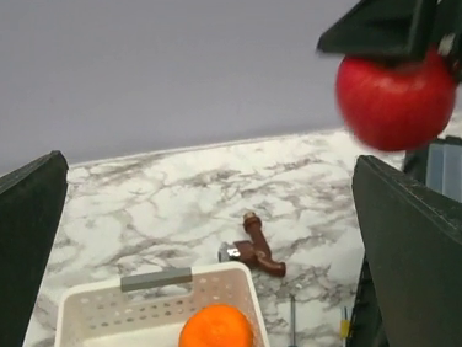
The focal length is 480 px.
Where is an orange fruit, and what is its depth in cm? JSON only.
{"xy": [216, 337], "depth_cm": 50.1}
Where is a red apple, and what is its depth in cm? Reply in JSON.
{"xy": [396, 107], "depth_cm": 29.7}
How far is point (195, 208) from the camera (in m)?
0.74
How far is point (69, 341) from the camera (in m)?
0.50
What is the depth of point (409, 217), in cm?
10.5
